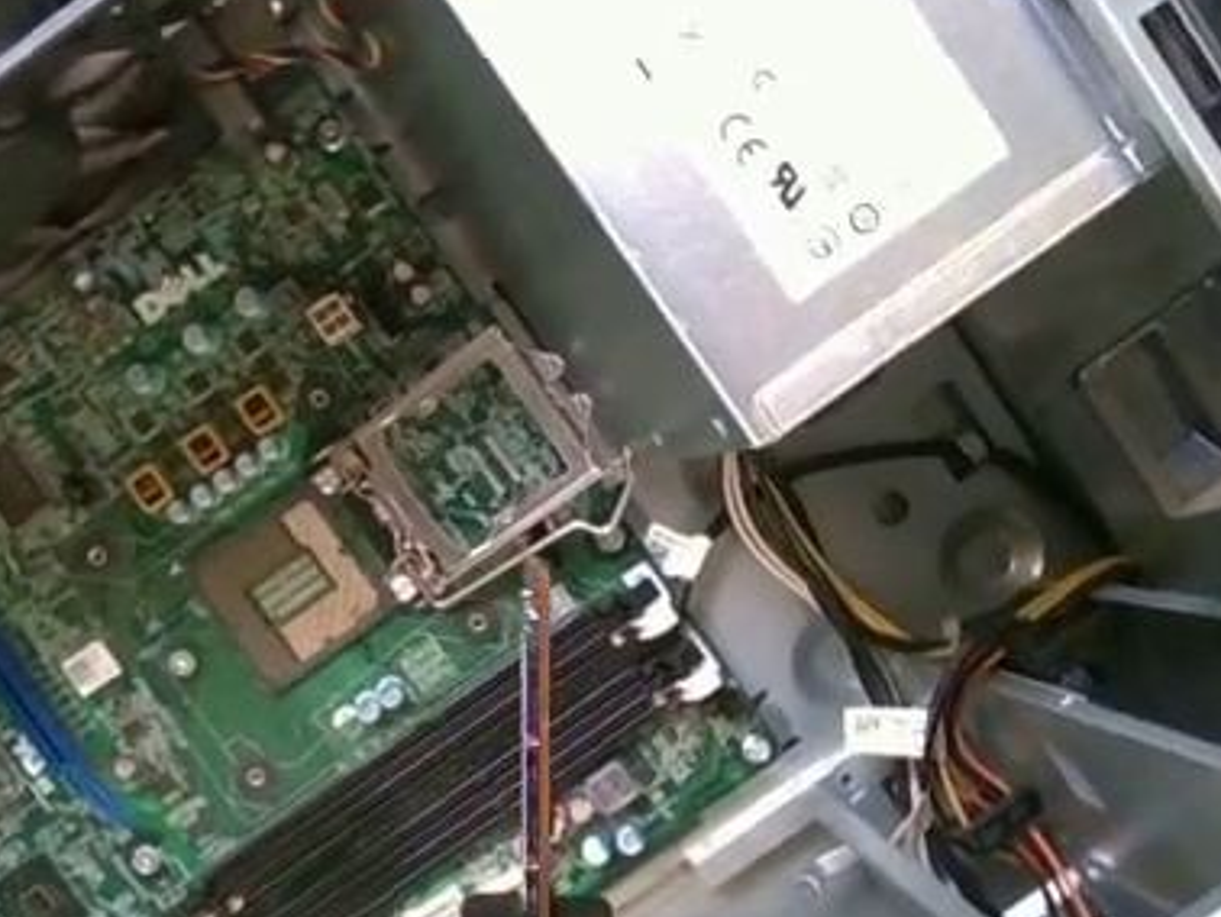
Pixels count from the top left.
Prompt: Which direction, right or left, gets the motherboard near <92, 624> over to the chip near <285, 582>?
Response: right

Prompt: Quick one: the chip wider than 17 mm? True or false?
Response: true

